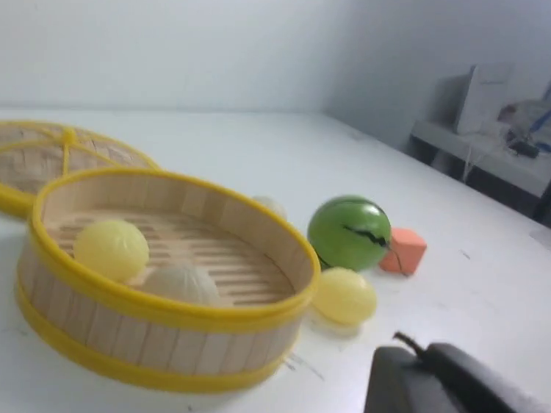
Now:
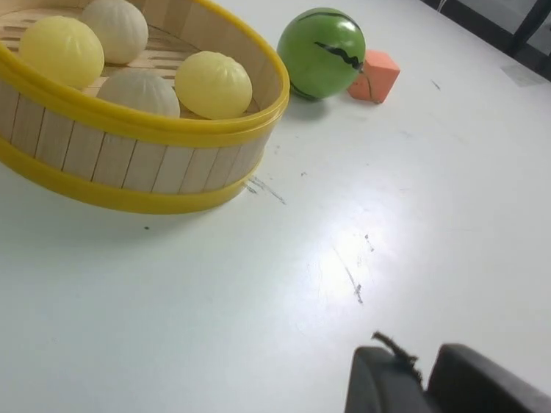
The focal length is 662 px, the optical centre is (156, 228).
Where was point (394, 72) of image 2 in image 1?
[421, 247]
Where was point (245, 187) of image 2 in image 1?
[284, 363]
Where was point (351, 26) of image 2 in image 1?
[375, 210]
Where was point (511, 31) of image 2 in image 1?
[538, 194]
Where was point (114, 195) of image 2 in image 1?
[160, 379]
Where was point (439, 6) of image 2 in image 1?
[463, 176]
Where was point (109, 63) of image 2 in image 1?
[153, 254]
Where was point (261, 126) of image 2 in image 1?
[294, 309]
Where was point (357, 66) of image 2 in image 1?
[384, 244]
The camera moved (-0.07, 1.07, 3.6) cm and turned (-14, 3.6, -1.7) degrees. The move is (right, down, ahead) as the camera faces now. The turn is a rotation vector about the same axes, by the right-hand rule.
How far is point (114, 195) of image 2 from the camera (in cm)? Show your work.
Same point in image 1: (160, 379)
Lens distortion: small
Corrected for the turn = (160, 379) rotated by (14, -3.6, 1.7) degrees = (117, 214)
Disparity in y = 214 - 195 = 19 px
Pixels from centre = 214 - 228 = -14 px
Depth = (focal length · move down - pixels from centre · move ahead) / disparity = (662 · 1.07 - (-14) · 3.6) / 19 = (708.34 - (-50.4)) / 19 = 758.74 / 19 = 39.9 cm
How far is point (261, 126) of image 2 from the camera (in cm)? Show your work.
Same point in image 1: (294, 309)
Lens distortion: small
Corrected for the turn = (294, 309) rotated by (14, -3.6, 1.7) degrees = (251, 150)
Disparity in y = 150 - 126 = 24 px
Pixels from centre = 150 - 228 = -78 px
Depth = (focal length · move down - pixels from centre · move ahead) / disparity = (662 · 1.07 - (-78) · 3.6) / 24 = (708.34 - (-280.8)) / 24 = 989.14 / 24 = 41.2 cm
